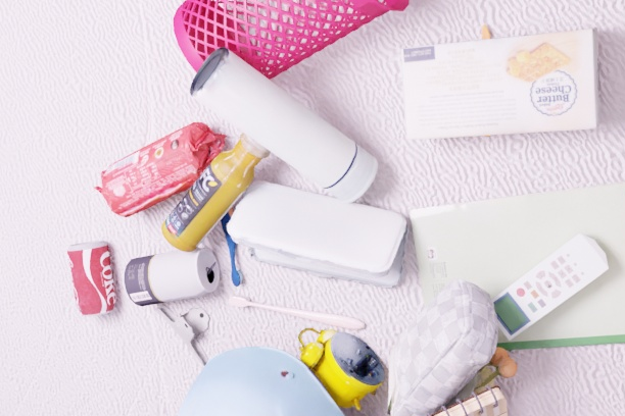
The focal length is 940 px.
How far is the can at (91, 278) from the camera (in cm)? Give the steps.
Edge pixels: (87, 242), (100, 314)
Real size across the line of sight ≈ 9.8 cm
Size in pixels = √((100 − 87)² + (314 − 242)²) = 73 px
Distance from the camera = focal length × real size / size in pixels = 940 × 9.8 / 73 = 126.2 cm
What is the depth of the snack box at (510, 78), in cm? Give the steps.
Edge pixels: (402, 93), (597, 78)
Real size across the line of sight ≈ 21.3 cm
Size in pixels = √((597 − 402)² + (93 − 78)²) = 196 px
Distance from the camera = focal length × real size / size in pixels = 940 × 21.3 / 196 = 102.2 cm
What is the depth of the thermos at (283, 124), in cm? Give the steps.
Edge pixels: (200, 67), (368, 189)
Real size across the line of sight ≈ 23.4 cm
Size in pixels = √((368 − 200)² + (189 − 67)²) = 208 px
Distance from the camera = focal length × real size / size in pixels = 940 × 23.4 / 208 = 105.8 cm
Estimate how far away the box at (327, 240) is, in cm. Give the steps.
Edge pixels: (229, 214), (402, 254)
Real size across the line of sight ≈ 21.7 cm
Size in pixels = √((402 − 229)² + (254 − 214)²) = 178 px
Distance from the camera = focal length × real size / size in pixels = 940 × 21.7 / 178 = 114.6 cm
